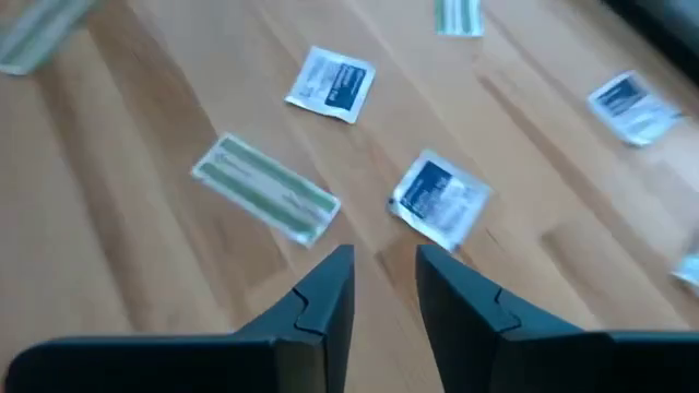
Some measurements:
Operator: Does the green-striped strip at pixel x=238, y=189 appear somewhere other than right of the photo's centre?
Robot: Yes
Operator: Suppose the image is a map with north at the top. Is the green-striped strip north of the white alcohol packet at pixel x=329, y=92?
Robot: No
